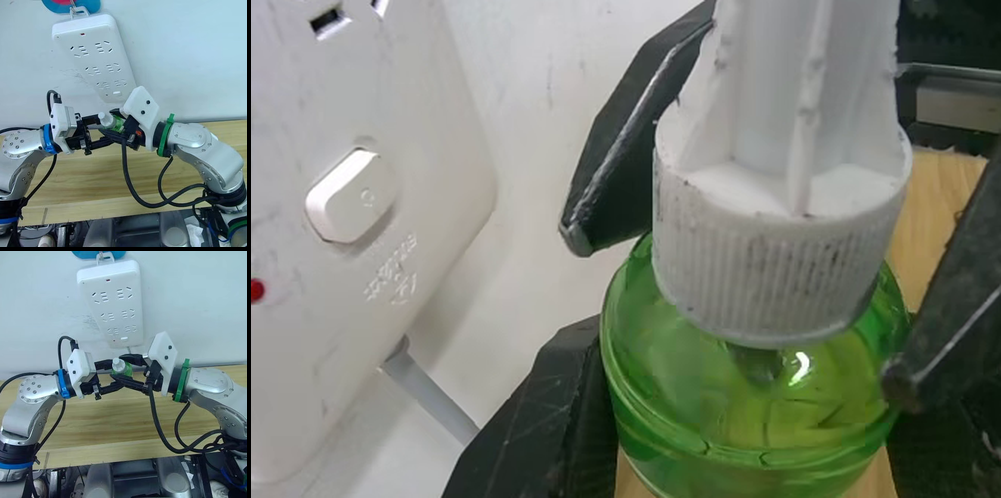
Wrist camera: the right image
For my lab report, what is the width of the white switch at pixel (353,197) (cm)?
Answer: 1.3 cm
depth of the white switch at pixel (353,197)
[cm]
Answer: 10.6 cm
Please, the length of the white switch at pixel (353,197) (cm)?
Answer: 1.9 cm
